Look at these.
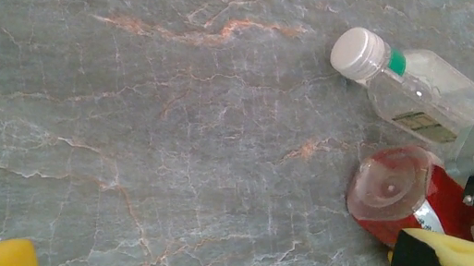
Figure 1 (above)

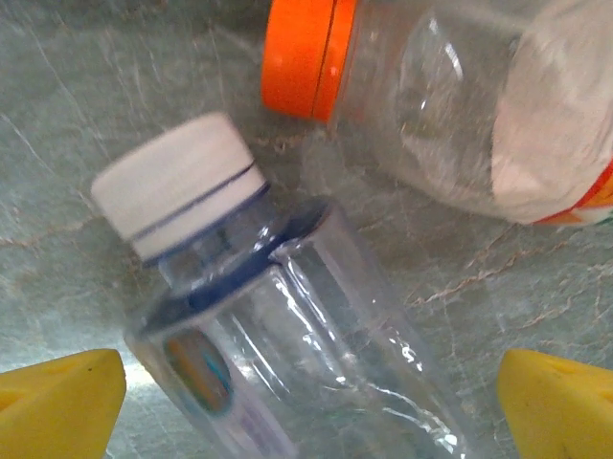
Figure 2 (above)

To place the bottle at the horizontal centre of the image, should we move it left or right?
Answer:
Left
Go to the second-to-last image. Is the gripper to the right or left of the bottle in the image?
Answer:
Left
